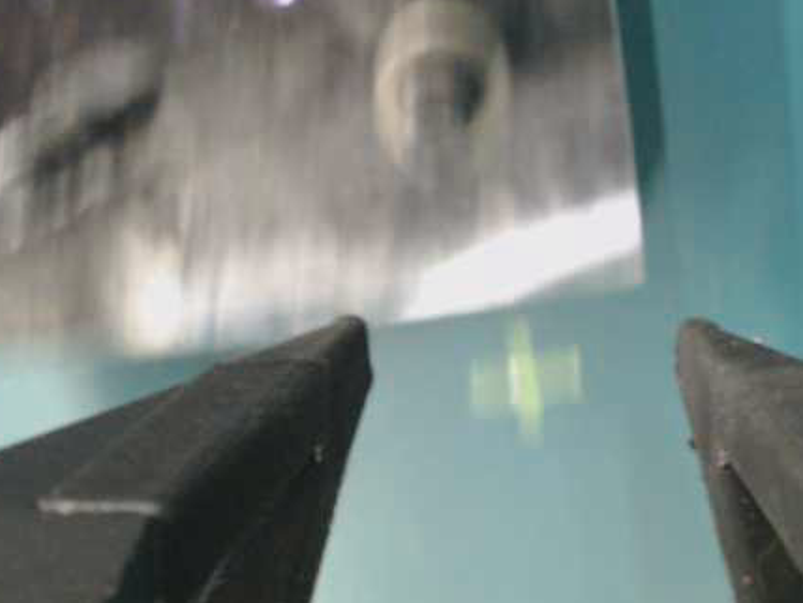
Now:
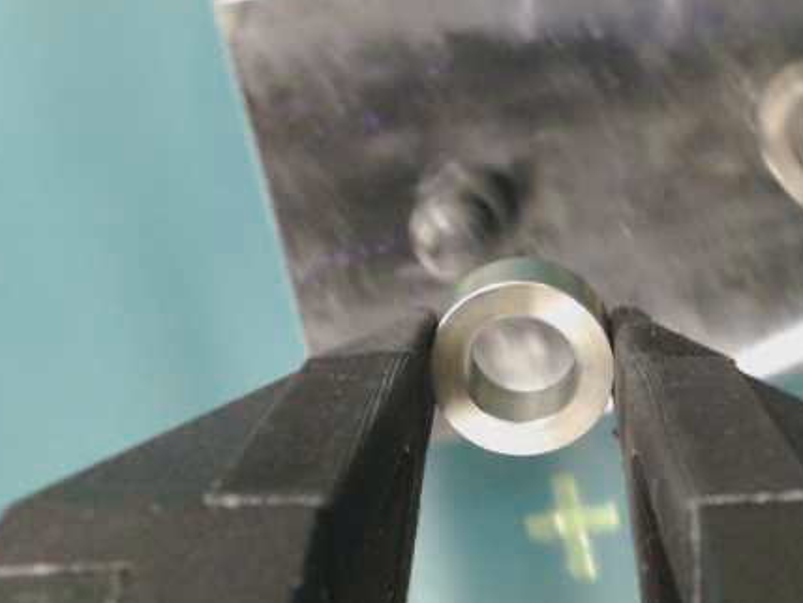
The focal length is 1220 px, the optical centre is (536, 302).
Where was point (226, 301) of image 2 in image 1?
out of view
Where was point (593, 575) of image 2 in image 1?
hidden
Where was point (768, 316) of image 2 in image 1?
[397, 257]
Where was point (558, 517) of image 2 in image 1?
hidden
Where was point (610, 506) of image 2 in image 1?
hidden
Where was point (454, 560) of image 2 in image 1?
hidden
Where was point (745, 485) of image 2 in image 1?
on the gripper
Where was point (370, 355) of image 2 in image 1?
on the gripper
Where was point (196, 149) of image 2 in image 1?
out of view
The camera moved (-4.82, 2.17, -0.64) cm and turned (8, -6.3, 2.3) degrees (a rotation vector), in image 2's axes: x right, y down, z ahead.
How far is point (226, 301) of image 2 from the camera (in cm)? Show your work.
In image 1: out of view, so can't triangulate
Estimated depth ~ 28.3 cm
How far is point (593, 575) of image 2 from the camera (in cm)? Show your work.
In image 1: hidden, so can't triangulate
Estimated depth ~ 29.7 cm
